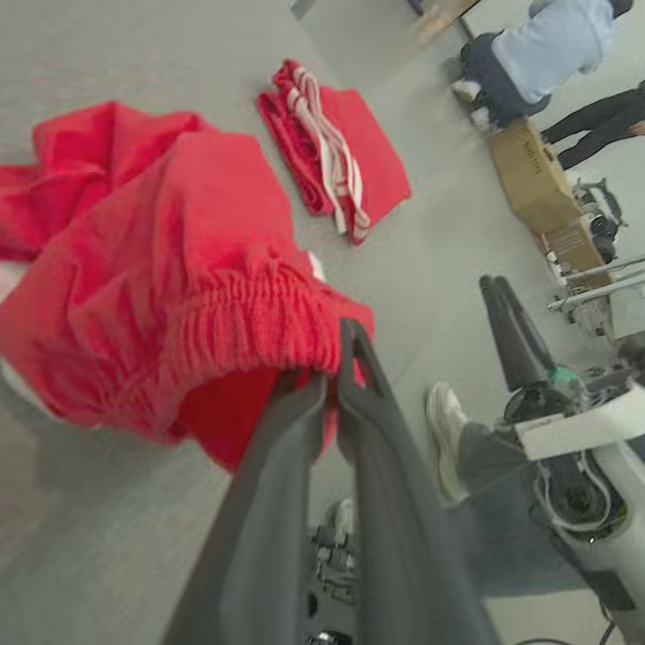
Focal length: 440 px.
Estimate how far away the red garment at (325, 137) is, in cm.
41.1
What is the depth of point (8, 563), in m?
0.165
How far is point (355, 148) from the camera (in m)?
0.448
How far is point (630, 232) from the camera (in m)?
3.043
